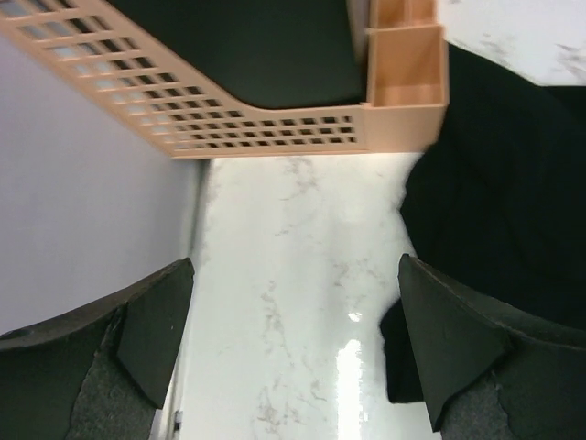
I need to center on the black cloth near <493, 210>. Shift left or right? Right
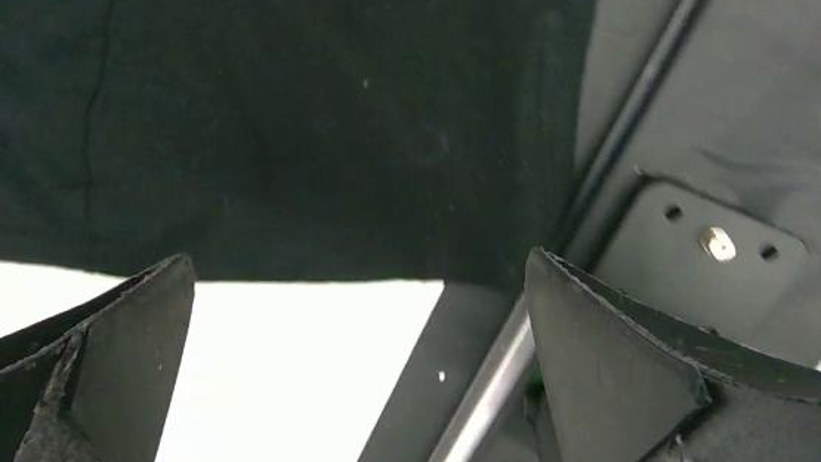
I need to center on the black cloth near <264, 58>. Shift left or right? Left
